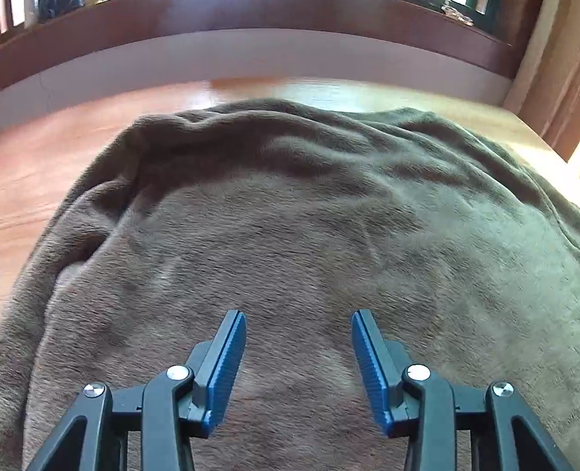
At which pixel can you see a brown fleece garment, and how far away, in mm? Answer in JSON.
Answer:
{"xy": [318, 230], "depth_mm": 189}

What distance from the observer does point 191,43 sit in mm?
467

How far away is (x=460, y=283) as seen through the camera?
0.560 feet

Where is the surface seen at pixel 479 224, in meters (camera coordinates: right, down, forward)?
(0.159, -0.009, 0.209)

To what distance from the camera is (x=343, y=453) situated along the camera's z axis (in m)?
0.113

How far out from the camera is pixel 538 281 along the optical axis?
0.175m

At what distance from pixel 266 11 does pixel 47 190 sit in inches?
19.48

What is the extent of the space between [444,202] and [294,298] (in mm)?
154

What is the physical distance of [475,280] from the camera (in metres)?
0.173

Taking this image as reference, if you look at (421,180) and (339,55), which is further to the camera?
(339,55)

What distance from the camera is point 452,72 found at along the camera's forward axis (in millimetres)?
596

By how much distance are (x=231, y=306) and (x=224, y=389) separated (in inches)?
3.10

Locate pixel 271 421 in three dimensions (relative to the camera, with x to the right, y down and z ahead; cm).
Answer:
(-1.0, 9.2, 12.5)

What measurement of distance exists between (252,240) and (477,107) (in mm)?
601

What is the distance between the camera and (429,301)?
16.2cm

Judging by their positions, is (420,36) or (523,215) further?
(420,36)

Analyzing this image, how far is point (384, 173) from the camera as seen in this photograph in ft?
0.777

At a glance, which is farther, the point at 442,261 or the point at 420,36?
the point at 420,36
